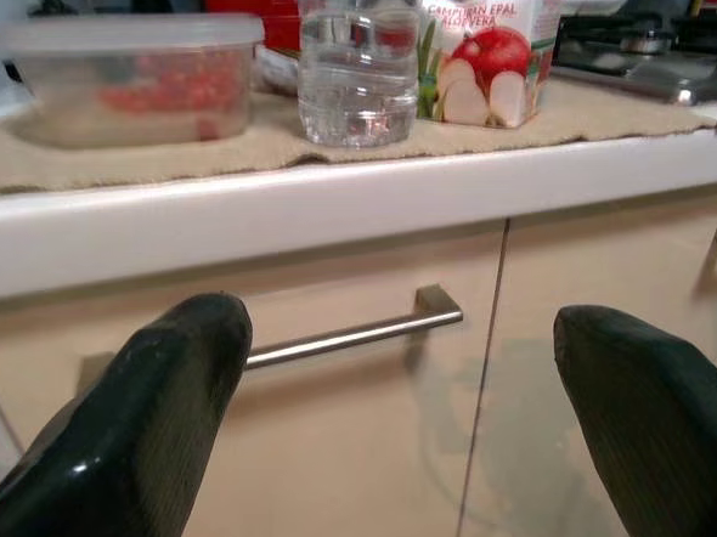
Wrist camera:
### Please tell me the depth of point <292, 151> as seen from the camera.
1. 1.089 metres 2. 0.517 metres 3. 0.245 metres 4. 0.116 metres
3.

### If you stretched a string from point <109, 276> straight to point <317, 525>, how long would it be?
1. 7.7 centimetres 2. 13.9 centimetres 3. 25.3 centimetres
3.

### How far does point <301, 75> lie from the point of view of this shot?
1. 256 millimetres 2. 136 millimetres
1.

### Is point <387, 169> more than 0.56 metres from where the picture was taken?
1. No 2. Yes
1.

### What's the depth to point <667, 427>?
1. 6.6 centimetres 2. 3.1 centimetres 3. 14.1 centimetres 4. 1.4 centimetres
1.

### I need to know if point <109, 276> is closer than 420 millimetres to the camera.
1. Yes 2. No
1.

